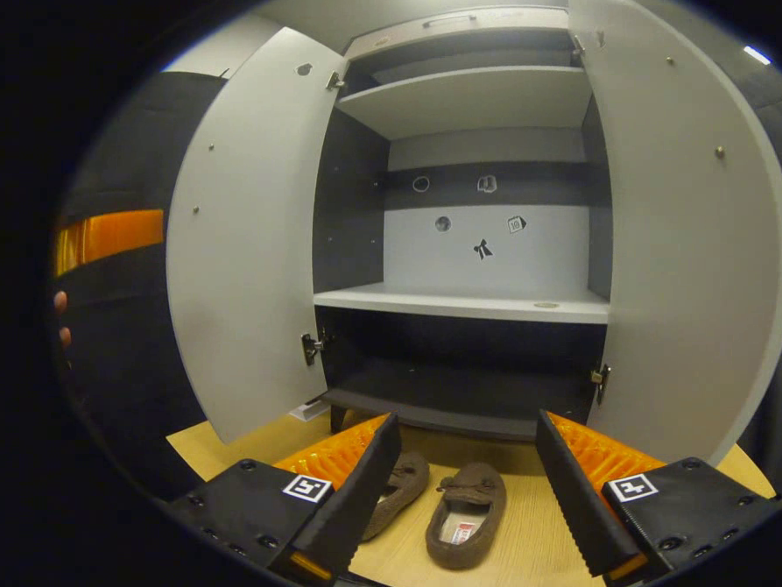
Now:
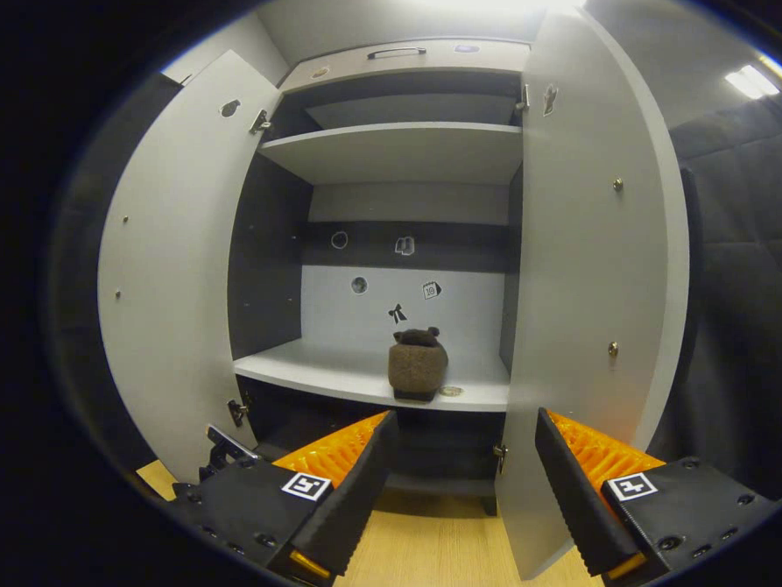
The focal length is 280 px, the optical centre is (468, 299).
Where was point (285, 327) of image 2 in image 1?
[369, 270]
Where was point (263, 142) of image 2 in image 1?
[339, 97]
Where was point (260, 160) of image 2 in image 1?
[339, 114]
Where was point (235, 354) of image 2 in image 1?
[316, 288]
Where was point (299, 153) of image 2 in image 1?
[374, 106]
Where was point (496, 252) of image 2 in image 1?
[578, 186]
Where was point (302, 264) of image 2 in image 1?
[385, 210]
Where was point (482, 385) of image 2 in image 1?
[578, 303]
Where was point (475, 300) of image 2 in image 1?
[561, 232]
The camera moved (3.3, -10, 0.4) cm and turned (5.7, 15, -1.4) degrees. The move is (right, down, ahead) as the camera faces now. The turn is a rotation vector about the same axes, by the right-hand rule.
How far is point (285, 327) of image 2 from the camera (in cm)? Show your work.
Same point in image 1: (369, 270)
Lens distortion: too large to triangulate
Depth by eye ≈ 52.4 cm
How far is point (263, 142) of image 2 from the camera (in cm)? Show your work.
Same point in image 1: (339, 97)
Lens distortion: too large to triangulate
Depth by eye ≈ 33.3 cm
